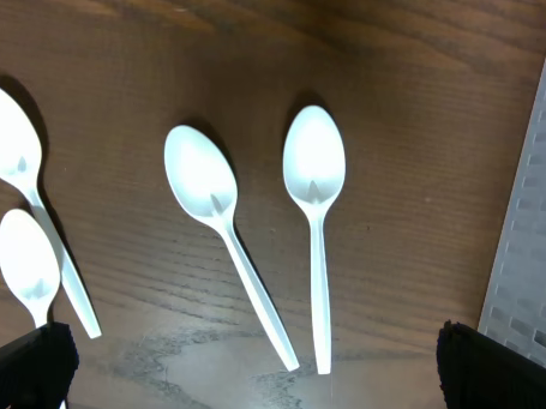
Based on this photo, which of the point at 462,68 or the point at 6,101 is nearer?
the point at 6,101

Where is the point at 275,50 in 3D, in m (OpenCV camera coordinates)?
(0.001, -0.095, 0.241)

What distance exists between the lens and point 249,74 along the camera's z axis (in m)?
0.240

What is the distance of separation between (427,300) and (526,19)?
18.6cm

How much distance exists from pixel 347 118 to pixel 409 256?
9.6 centimetres

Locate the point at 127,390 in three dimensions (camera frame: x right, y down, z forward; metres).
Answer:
(-0.094, 0.121, 0.246)

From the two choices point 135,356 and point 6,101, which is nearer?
point 6,101

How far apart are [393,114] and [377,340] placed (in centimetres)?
14.4

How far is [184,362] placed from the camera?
24.7cm

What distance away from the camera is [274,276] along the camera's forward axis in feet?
0.812

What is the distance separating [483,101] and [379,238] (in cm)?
10.7

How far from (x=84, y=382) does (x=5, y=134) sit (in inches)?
6.40

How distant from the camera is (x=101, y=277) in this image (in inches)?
9.48

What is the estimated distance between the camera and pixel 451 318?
0.839 feet

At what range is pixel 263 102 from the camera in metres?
0.242

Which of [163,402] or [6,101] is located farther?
[163,402]

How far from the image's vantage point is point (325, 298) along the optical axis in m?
0.250

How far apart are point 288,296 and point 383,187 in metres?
0.091

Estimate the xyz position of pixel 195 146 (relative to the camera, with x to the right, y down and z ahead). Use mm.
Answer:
(-46, -34, 227)

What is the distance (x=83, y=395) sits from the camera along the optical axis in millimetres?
244

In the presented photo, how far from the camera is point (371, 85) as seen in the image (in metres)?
0.246
